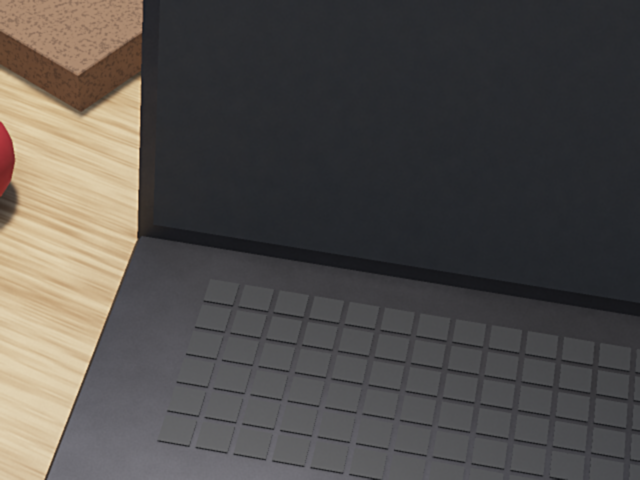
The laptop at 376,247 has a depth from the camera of 33.2 in.
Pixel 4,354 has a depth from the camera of 32.2 in.
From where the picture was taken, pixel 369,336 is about 32.3 in away.
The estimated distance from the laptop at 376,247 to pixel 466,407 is 4.2 in.
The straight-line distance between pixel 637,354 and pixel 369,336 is 5.5 in.
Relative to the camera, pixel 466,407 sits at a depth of 31.1 in.
